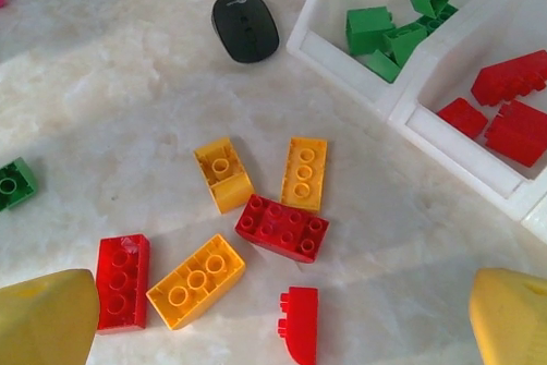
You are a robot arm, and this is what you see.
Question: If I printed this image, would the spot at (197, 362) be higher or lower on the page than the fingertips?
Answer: Lower.

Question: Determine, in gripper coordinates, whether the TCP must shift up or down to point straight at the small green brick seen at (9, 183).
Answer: Down.

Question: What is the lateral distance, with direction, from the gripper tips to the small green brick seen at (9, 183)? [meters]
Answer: 0.228 meters to the left.

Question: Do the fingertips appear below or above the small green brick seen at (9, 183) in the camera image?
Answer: Below.

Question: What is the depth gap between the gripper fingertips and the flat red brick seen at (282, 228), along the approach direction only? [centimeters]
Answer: 18.4 centimeters.

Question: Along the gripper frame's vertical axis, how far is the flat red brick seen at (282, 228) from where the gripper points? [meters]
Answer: 0.131 meters down.

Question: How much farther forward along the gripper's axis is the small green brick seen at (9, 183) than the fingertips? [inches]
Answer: 9.1 inches.

